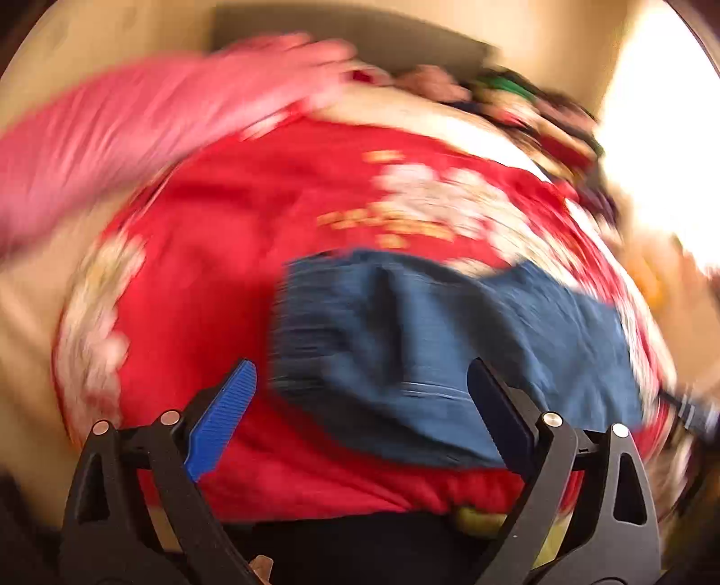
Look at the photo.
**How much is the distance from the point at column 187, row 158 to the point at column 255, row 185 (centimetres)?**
16.8 centimetres.

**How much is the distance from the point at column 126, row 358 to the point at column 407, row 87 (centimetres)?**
190.4 centimetres.

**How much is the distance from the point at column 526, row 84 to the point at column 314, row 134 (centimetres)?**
178.0 centimetres.

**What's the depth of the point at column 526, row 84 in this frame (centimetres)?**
120.8 centimetres.

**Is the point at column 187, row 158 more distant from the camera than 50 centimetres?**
No.

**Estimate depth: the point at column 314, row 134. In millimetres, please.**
461 millimetres.

